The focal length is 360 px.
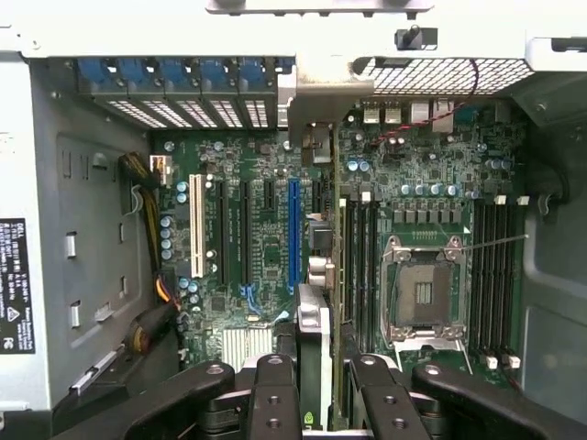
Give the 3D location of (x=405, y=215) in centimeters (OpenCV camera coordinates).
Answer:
(9.7, -0.7, 31.0)

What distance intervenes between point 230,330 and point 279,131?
6.95 inches

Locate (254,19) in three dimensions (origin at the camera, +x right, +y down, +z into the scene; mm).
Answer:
(-17, -89, 155)

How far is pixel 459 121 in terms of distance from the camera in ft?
1.016

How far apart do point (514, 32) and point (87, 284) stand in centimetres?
25.3

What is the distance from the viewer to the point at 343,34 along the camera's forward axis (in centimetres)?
15.7

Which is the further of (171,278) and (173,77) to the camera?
(171,278)

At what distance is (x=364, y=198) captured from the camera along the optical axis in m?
0.294

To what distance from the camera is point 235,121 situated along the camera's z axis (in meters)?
0.270

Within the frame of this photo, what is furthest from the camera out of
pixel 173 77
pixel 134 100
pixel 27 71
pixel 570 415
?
pixel 570 415

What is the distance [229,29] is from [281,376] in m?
0.140

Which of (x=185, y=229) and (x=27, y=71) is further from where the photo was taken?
(x=185, y=229)

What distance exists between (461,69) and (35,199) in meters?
0.239

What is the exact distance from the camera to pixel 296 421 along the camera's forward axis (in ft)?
0.245

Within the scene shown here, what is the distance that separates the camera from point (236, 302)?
31.4 cm

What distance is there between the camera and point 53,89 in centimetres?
17.5

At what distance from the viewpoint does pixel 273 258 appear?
12.30 inches
